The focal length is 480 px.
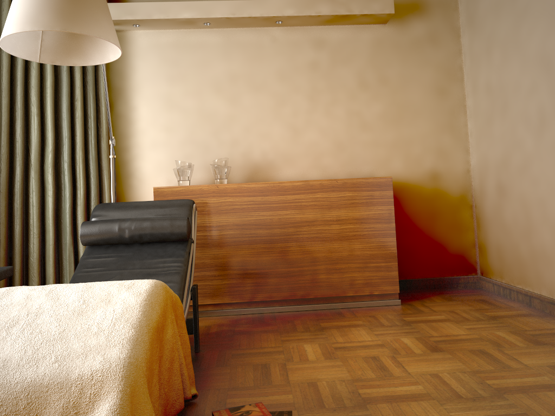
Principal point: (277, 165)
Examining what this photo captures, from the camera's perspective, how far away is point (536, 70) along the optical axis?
296cm

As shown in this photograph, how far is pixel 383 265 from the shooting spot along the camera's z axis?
11.0 feet

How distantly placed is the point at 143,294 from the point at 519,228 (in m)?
2.67

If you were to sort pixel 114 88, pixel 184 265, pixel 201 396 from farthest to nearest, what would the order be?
pixel 114 88, pixel 184 265, pixel 201 396

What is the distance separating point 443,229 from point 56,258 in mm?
2889

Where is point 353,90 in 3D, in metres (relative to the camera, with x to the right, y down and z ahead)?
(0.62, -0.61, 3.88)

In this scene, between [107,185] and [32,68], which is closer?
[32,68]

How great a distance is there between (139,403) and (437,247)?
3071 mm

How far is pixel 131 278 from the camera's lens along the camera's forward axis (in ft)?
7.68

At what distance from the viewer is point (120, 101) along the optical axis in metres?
3.76

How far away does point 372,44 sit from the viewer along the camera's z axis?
3913 millimetres

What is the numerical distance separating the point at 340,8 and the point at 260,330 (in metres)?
2.41

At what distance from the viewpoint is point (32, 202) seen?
10.3 feet

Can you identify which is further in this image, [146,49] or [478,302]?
[146,49]

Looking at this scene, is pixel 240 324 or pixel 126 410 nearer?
pixel 126 410

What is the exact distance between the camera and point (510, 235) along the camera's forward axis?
3338 millimetres

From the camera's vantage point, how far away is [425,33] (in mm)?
3947

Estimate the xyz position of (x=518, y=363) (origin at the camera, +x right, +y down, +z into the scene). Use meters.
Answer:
(1.06, 0.88, 2.11)

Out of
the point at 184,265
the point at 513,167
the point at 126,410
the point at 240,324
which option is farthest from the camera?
the point at 513,167

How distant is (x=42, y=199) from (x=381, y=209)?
2.33 meters

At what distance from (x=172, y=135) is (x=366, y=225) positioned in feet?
5.38

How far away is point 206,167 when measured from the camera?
3760mm

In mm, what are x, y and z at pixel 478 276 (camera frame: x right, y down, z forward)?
(1603, 889, 3812)
